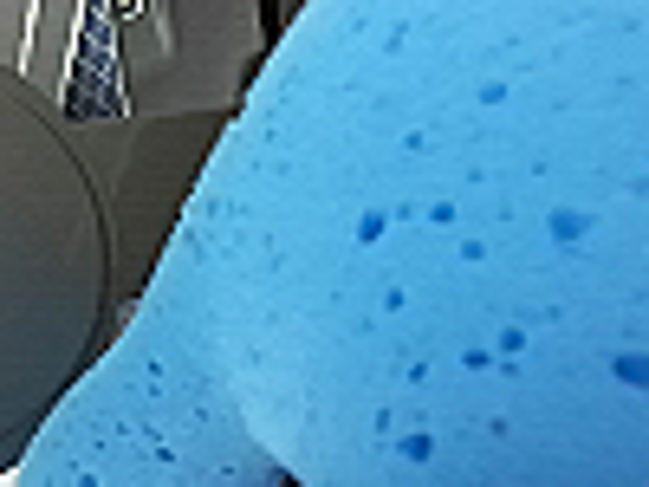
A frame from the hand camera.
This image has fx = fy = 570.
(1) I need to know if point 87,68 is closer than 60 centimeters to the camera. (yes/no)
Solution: no
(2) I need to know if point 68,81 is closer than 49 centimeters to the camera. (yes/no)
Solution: no
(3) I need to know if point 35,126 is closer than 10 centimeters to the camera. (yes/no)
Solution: no
